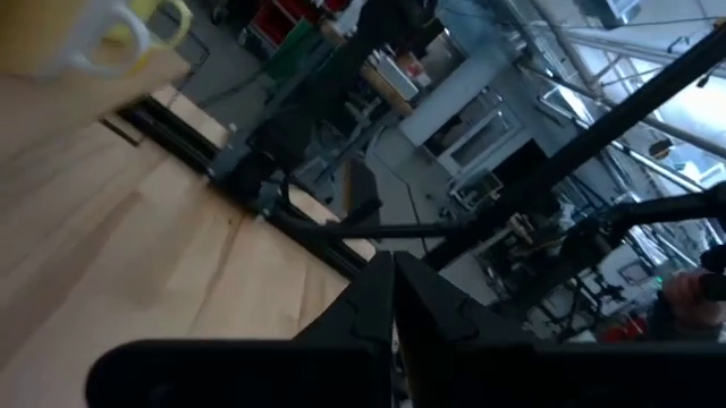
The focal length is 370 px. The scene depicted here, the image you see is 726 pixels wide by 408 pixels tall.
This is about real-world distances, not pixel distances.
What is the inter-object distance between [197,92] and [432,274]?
276.1 centimetres

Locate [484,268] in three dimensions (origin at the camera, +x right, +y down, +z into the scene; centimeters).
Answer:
(156.4, 79.0, 480.2)

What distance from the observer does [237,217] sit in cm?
57.6

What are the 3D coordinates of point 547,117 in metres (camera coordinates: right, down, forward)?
(2.429, -1.210, 4.878)

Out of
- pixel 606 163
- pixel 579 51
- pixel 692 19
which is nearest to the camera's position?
pixel 692 19

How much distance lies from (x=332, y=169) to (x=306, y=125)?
1915 millimetres

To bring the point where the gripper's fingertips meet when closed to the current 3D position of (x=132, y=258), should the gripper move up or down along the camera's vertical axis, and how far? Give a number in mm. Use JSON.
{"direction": "down", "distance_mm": 36}

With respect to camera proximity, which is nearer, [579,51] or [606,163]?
[579,51]

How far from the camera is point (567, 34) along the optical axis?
3.718 m

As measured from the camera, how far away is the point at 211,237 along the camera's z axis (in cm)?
50.5

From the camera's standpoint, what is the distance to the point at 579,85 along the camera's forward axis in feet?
13.973

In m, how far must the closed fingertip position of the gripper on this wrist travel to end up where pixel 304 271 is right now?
0.524

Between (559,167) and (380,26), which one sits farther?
(559,167)

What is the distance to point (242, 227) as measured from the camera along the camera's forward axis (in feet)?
1.872

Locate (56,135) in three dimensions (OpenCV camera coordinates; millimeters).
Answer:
(-214, -50, 251)

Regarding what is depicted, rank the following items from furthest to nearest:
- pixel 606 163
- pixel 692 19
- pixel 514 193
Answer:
pixel 606 163 → pixel 692 19 → pixel 514 193

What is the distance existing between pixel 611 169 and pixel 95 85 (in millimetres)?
5691

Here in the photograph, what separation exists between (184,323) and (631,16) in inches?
156.73

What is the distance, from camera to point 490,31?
15.358 feet

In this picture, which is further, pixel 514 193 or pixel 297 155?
pixel 514 193

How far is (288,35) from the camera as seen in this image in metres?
3.191

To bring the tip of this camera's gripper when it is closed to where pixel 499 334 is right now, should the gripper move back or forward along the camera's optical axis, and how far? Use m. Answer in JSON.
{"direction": "back", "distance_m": 0.050}

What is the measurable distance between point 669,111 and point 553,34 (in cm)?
142.3

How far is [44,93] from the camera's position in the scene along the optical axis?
260 millimetres

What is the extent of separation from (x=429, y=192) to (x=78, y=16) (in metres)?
4.752

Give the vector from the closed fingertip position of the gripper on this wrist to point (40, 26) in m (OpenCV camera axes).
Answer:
(-0.222, -0.137, 0.128)

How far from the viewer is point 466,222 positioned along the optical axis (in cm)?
64.7
